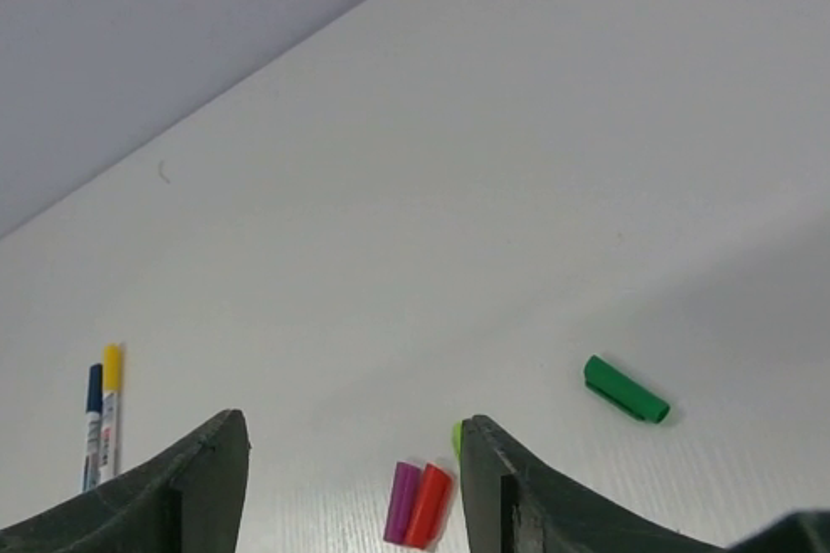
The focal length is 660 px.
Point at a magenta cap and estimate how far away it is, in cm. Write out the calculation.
Pixel: (405, 479)
Edges: (394, 541), (409, 464)
Apparent size = sqrt((409 - 394)^2 + (541 - 464)^2) = 78 px
True size ≈ 3.9 cm
Distance from the camera = focal length * true size / apparent size = 660 * 3.9 / 78 = 33.0 cm
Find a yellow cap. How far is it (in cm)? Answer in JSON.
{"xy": [115, 360], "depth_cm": 51.5}
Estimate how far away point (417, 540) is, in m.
0.322
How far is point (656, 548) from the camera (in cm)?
7.1
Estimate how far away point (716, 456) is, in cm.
27.7
